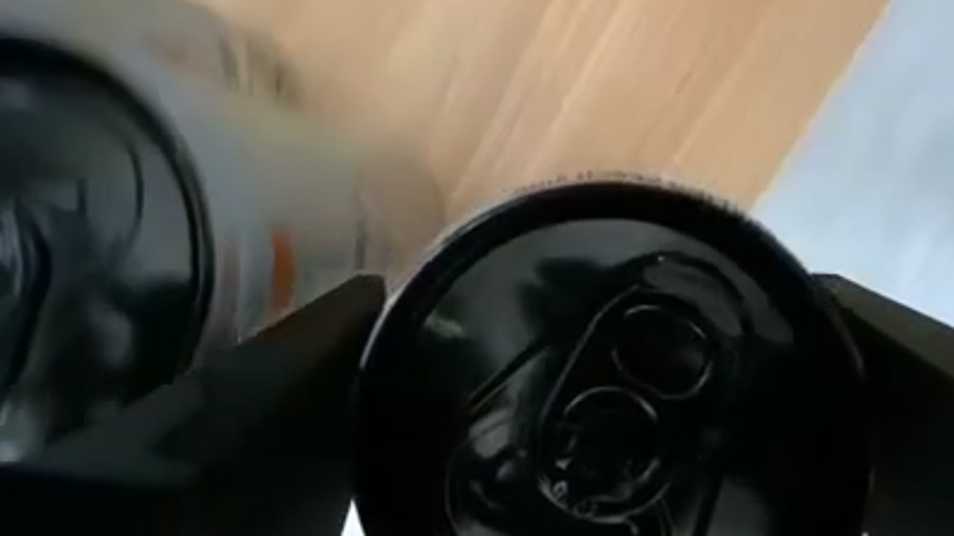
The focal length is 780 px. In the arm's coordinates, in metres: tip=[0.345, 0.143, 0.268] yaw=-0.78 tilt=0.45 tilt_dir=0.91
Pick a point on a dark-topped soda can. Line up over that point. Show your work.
Dark-topped soda can: pixel (618, 395)
Spot straight below the gripper: (586, 306)
Gap right in the picture ≈ 0.003 m
Gap up in the picture ≈ -0.009 m
Picture right, in the arm's axes = (cos(yaw), sin(yaw)) = (cos(-0.78), sin(-0.78)) = (0.711, -0.703)
Picture up, in the arm's axes = (-sin(yaw), cos(yaw)) = (0.703, 0.711)
Move = gap right × picture right + gap up × picture up = 0.003 × (0.711, -0.703) + (-0.009) × (0.703, 0.711) = (-0.004, -0.009) m
Goal = tip + move = (0.345, 0.143) + (-0.004, -0.009) = (0.341, 0.134) m
Length of the move = √((-0.004)² + (-0.009)²) = 0.010 m
Lined up to begin with (within 0.02 m)? 0.010 < 0.02, so yes
